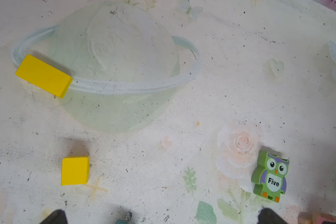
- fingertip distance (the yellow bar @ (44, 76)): 24.7 cm
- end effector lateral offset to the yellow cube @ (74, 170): left by 10.7 cm
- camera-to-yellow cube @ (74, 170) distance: 24.3 cm
